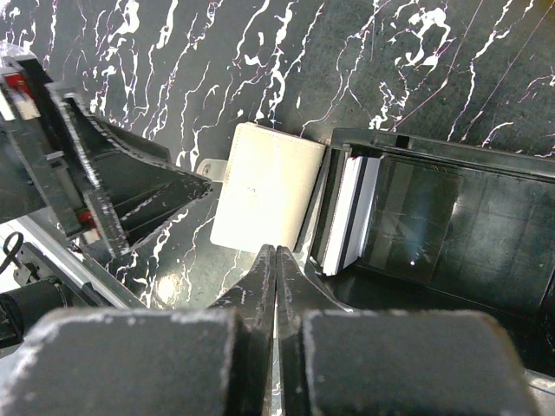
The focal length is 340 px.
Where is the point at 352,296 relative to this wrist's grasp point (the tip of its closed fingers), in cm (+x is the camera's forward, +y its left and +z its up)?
(8.4, -5.1, -3.9)

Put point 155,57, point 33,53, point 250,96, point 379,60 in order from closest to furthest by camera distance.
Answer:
point 379,60 < point 250,96 < point 155,57 < point 33,53

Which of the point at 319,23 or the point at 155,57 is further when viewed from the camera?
the point at 155,57

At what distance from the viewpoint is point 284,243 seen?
30.3 cm

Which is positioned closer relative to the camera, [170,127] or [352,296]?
[352,296]

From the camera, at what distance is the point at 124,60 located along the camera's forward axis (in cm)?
37.4

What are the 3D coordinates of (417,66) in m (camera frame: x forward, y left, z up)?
(0.255, -0.103, 0.110)

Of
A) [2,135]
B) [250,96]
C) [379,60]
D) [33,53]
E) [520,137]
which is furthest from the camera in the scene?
[33,53]

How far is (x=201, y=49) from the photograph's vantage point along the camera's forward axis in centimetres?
33.1

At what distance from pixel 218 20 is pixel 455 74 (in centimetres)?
21.6

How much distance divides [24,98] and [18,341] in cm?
34.7

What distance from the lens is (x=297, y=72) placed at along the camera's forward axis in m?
0.294

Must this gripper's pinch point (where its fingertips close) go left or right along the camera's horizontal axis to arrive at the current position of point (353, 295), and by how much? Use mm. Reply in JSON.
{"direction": "right", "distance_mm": 52}

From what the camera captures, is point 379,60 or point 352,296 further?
point 379,60

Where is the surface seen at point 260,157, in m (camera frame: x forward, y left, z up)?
(0.276, 0.017, 0.044)

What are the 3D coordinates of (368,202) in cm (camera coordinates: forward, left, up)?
(27.7, -7.2, 0.8)

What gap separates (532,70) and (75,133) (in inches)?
11.11

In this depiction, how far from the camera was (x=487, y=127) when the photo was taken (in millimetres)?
241

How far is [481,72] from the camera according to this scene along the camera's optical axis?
23.8cm

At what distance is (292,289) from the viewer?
0.095 metres

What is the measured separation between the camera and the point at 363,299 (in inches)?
9.22

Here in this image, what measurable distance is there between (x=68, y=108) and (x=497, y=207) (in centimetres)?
27.5

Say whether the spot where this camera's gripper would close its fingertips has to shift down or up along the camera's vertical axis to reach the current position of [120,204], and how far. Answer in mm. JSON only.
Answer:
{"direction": "up", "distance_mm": 24}

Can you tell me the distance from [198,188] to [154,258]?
18.7 cm

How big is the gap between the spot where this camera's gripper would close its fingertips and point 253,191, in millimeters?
142

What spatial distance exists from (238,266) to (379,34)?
0.796 feet

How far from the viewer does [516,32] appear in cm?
22.7
